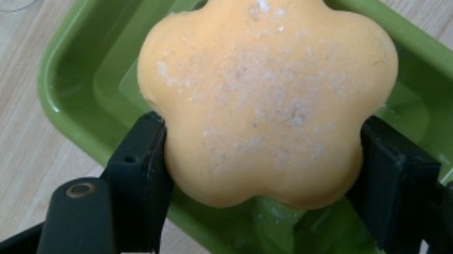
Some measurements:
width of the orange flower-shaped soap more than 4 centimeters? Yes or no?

Yes.

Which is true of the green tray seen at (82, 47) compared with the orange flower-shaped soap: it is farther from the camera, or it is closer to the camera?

farther

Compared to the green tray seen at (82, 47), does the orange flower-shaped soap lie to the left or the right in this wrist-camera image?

right

